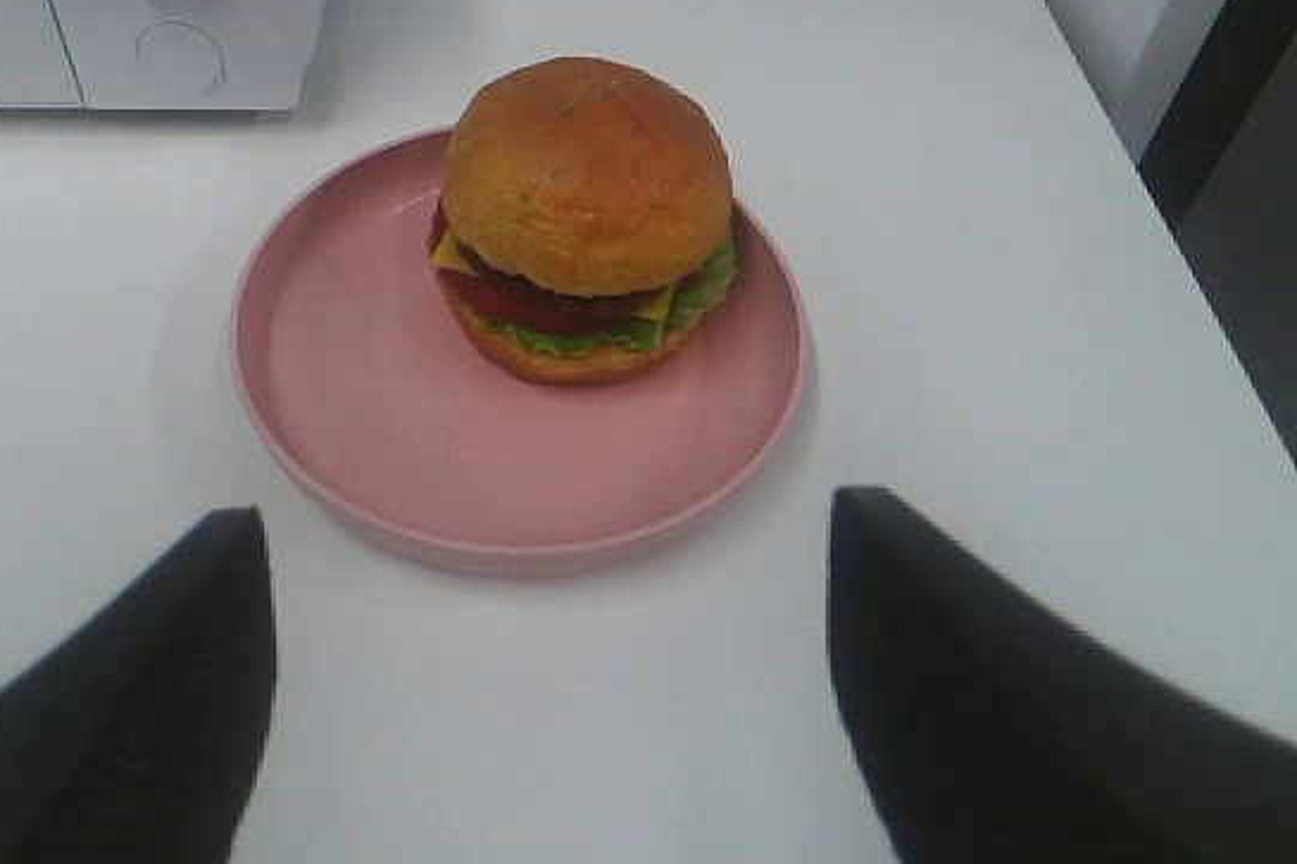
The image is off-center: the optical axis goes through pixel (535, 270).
With the camera at the origin and axes x right, y down, z forward, what are the coordinates of the round button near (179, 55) in mm?
(-150, -89, 501)
Determine the vector, in mm, from the camera's origin to the burger, with components along x right, y down, z forward.
(14, -11, 387)
